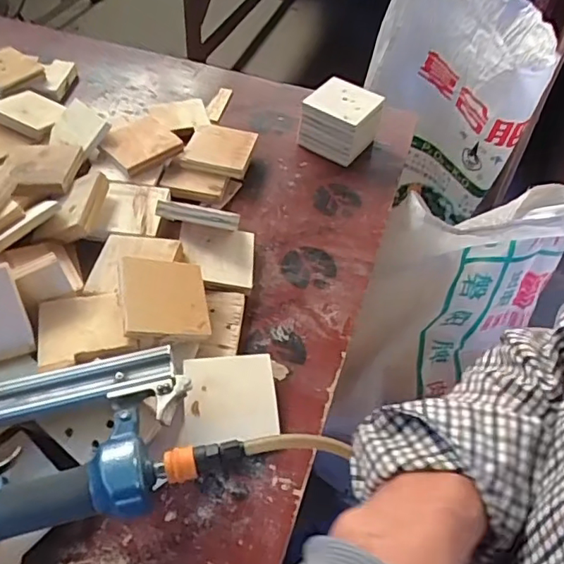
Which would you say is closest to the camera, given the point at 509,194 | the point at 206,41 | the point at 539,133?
the point at 539,133

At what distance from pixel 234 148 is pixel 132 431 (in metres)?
0.44

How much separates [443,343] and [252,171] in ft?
1.47

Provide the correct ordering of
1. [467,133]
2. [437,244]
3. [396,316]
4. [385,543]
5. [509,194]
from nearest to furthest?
1. [385,543]
2. [437,244]
3. [396,316]
4. [467,133]
5. [509,194]

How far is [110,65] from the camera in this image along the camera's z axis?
2.963 feet

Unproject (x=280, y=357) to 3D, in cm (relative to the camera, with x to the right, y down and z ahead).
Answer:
(-0.2, 8.3, 60.1)

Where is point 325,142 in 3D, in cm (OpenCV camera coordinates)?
(6.3, -20.3, 79.7)

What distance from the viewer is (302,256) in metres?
0.70

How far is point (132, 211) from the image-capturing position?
669 millimetres

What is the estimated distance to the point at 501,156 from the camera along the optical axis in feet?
3.63

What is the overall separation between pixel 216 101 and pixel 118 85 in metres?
0.16

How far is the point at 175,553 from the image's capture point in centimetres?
47.3

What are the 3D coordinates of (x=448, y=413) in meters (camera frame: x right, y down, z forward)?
(0.096, 0.076, 0.316)

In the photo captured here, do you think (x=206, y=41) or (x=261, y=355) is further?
(x=206, y=41)

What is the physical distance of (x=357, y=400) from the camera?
3.223 feet

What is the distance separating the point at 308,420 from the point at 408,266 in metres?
0.42

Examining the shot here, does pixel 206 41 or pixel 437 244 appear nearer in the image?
pixel 437 244

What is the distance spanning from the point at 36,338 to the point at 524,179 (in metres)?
1.40

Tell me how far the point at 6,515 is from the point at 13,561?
0.08m

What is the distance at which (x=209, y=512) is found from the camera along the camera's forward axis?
49.6 cm

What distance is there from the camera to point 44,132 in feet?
2.48

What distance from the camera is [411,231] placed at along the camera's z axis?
2.552 feet

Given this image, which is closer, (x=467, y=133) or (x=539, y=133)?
(x=467, y=133)
